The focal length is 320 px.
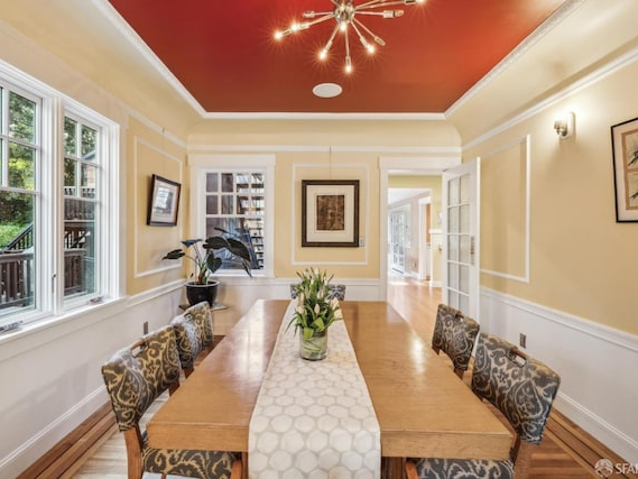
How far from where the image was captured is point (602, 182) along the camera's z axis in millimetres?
2042

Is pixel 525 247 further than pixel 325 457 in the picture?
Yes

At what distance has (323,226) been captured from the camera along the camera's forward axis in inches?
153

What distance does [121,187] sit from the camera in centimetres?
251

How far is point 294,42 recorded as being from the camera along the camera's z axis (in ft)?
7.09

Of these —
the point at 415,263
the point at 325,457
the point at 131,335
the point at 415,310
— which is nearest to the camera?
the point at 325,457

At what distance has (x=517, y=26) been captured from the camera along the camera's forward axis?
203 centimetres

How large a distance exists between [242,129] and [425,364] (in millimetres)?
3247

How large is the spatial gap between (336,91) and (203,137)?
5.86 ft

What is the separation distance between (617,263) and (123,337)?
3478mm

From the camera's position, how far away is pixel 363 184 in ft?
12.8

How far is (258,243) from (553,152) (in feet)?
10.0

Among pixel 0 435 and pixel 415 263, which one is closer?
pixel 0 435

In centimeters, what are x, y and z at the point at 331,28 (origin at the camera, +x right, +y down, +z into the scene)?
(8, -133, 202)

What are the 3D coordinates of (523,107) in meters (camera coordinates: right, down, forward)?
(1.71, -1.11, 2.72)

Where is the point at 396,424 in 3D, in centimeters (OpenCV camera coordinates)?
(23, 56, 98)

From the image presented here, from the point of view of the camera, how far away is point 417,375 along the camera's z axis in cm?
131

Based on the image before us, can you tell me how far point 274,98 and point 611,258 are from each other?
288cm

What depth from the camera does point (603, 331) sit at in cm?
202

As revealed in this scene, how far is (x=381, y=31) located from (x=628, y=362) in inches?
96.4

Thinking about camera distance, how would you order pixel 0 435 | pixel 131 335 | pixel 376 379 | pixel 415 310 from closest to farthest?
1. pixel 376 379
2. pixel 0 435
3. pixel 131 335
4. pixel 415 310

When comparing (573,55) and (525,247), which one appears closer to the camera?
(573,55)

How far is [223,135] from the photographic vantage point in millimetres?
3808
